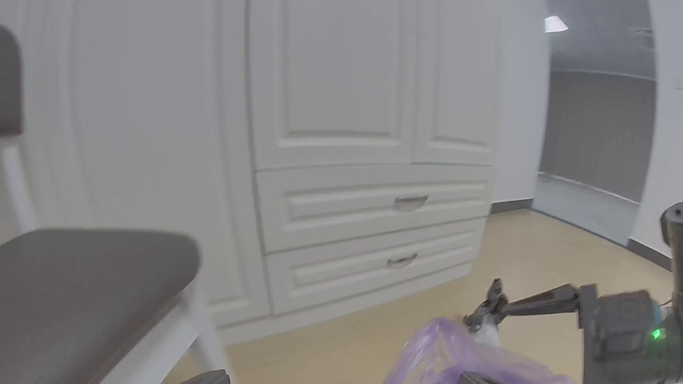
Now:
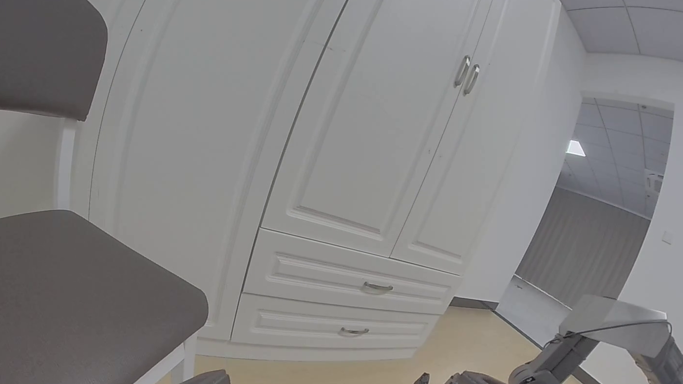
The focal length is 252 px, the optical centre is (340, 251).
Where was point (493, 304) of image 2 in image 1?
[529, 202]
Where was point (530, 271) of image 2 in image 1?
[552, 163]
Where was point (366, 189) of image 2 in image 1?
[357, 90]
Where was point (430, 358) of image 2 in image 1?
[490, 268]
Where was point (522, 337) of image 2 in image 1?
[568, 226]
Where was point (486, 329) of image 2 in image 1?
[532, 227]
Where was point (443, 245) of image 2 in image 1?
[464, 134]
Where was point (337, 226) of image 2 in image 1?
[341, 141]
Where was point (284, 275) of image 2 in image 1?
[303, 218]
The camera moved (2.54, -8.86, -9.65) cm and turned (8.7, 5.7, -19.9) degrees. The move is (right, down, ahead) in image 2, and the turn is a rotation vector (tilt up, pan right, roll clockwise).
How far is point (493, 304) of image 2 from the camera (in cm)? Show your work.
In image 1: (529, 202)
Lens distortion: too large to triangulate
Depth ≈ 224.3 cm
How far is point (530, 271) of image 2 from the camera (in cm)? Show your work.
In image 1: (552, 163)
Lens distortion: too large to triangulate
Depth ≈ 495.2 cm
